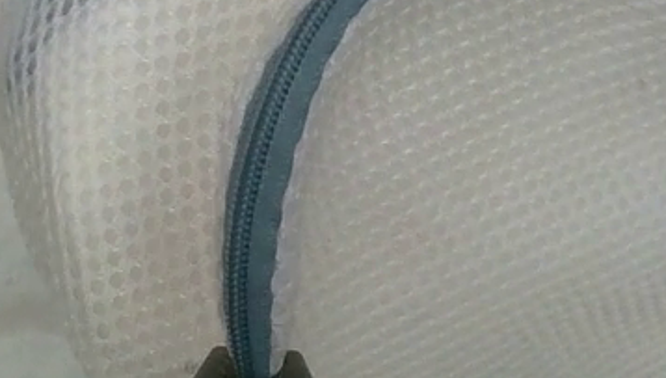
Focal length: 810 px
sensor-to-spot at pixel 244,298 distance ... 132 mm
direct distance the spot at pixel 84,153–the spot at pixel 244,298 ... 41 mm
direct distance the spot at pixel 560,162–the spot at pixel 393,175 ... 39 mm
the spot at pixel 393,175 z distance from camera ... 150 mm
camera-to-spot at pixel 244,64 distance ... 146 mm
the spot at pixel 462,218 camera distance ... 162 mm
